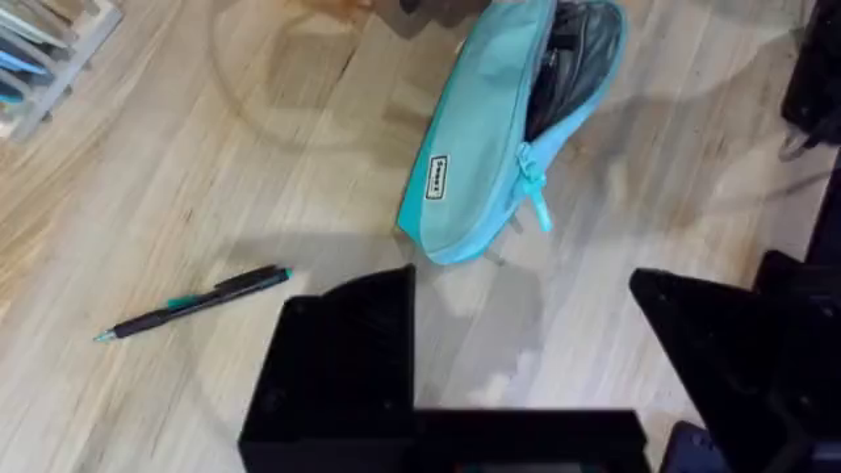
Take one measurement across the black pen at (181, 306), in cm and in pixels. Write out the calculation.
True size ≈ 14.5 cm
Edge pixels: (98, 335), (289, 269)
Apparent size = √((289 − 98)² + (335 − 269)²) = 202 px
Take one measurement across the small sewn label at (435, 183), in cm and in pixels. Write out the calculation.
True size ≈ 3.2 cm
Edge pixels: (434, 199), (438, 156)
Apparent size = √((438 − 434)² + (199 − 156)²) = 43 px
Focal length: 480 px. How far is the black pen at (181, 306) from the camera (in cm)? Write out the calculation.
Depth = focal length × true size ÷ apparent size = 480 × 14.5 ÷ 202 = 34.5 cm
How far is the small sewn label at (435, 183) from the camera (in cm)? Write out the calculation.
Depth = focal length × true size ÷ apparent size = 480 × 3.2 ÷ 43 = 35.7 cm
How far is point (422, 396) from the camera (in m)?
0.381
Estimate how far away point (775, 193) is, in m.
0.444
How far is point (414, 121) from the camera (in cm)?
40.2
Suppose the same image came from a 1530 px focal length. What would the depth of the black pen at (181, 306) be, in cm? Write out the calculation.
Depth = focal length × true size ÷ apparent size = 1530 × 14.5 ÷ 202 = 109.8 cm
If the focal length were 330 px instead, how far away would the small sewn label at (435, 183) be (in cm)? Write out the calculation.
Depth = focal length × true size ÷ apparent size = 330 × 3.2 ÷ 43 = 24.6 cm
